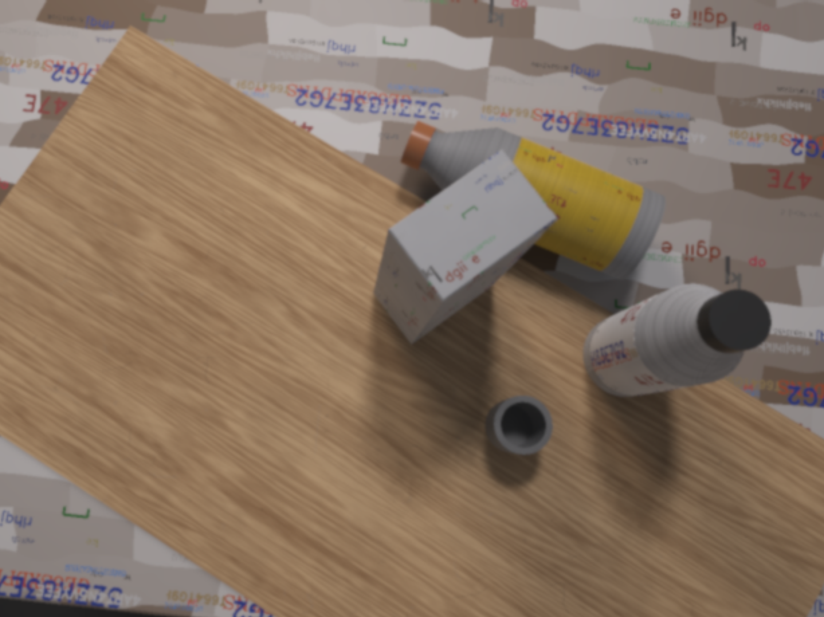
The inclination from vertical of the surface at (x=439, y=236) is 90°.
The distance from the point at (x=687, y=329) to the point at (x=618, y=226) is 10.5 cm.
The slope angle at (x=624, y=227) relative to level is 18°.
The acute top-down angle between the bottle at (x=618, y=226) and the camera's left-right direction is 23°.
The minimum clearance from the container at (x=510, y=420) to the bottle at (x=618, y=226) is 9.6 cm.
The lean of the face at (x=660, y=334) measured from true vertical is 25°.
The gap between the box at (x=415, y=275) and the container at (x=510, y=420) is 6.5 cm.
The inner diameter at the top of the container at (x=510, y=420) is 2.8 cm.
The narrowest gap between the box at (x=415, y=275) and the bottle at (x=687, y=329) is 7.2 cm.
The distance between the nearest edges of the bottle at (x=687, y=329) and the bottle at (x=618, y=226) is 2.0 cm.
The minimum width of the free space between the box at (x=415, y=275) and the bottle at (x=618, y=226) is 0.8 cm.
